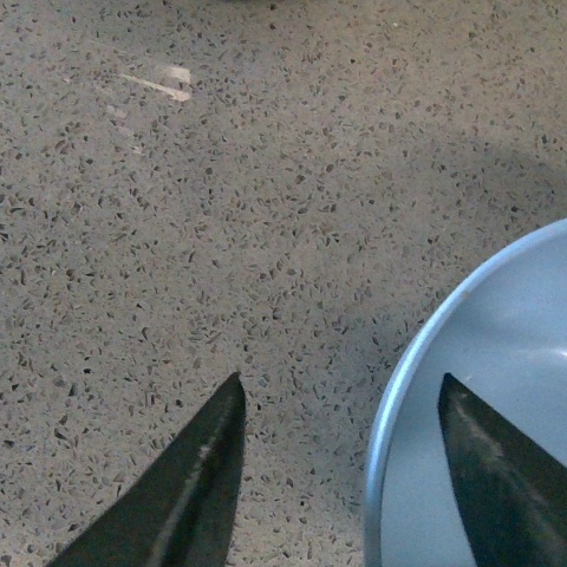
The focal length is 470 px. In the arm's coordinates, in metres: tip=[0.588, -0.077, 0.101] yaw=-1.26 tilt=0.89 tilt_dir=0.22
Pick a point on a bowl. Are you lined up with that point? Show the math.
Bowl: pixel (554, 343)
Where the gripper would land if lowered straight down: (303, 411)
Offset right in the image ≈ 0.071 m
Offset up in the image ≈ 0.019 m
Image right, in the arm's axes = (cos(yaw), sin(yaw)) = (cos(-1.26), sin(-1.26)) = (0.306, -0.952)
Image up, in the arm's axes = (-sin(yaw), cos(yaw)) = (0.952, 0.306)
Move = offset right × image right + offset up × image up = 0.071 × (0.306, -0.952) + 0.019 × (0.952, 0.306) = (0.040, -0.062) m
New position = tip + move = (0.588, -0.077) + (0.040, -0.062) = (0.628, -0.139) m
Distance to move = √(0.040² + (-0.062)²) = 0.074 m
Lined up (within 0.02 m)? 0.074 ≥ 0.02, so no
